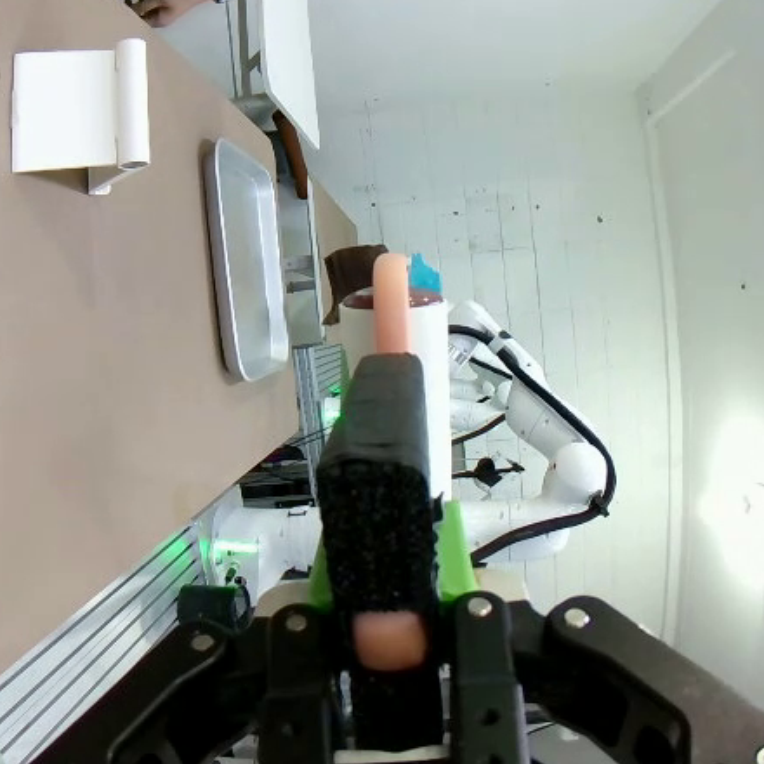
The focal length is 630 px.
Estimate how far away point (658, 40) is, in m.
2.792
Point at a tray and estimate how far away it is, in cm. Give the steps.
Location: (242, 204)
Edge pixels: (236, 148), (257, 378)
Size in the image = sqrt((257 - 236)^2 + (378 - 148)^2) = 231 px
Real size ≈ 36.9 cm
Distance = focal length * real size / size in the image = 630 * 36.9 / 231 = 100.6 cm
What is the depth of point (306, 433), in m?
2.335
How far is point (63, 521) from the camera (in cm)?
45.4
